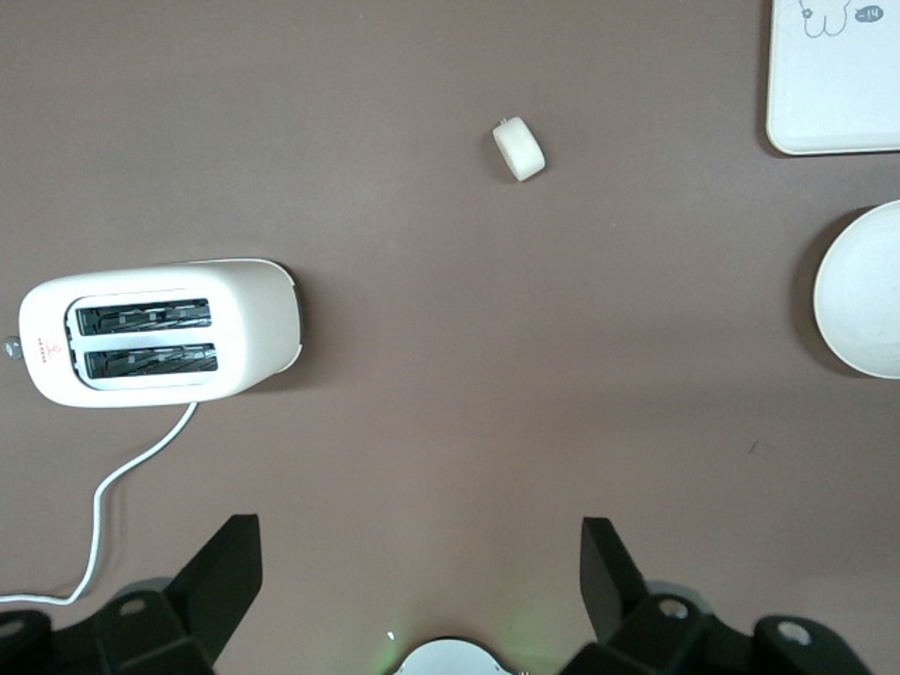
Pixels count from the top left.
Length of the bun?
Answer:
Approximately 6.7 centimeters.
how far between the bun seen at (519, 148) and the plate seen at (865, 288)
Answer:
Roughly 42.5 centimeters.
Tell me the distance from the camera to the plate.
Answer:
The camera is 61.4 centimeters from the plate.
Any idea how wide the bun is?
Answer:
The bun: about 3.9 centimeters.
